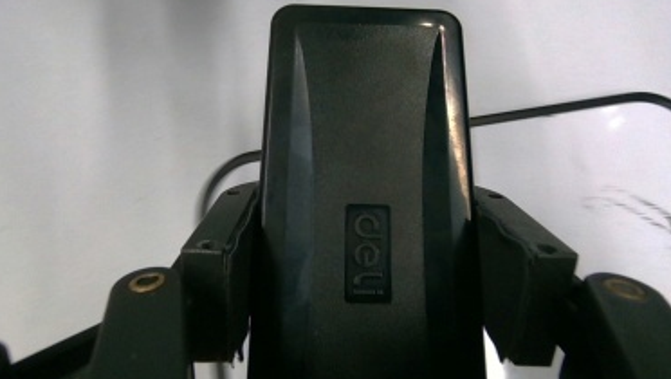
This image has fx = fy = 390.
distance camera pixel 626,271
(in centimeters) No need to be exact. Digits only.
12

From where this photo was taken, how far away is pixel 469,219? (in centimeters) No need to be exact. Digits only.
8

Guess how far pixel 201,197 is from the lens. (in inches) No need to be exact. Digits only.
5

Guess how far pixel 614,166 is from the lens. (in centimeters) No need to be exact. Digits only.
13

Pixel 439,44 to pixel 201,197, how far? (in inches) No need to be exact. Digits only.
3

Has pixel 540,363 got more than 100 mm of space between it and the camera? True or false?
False

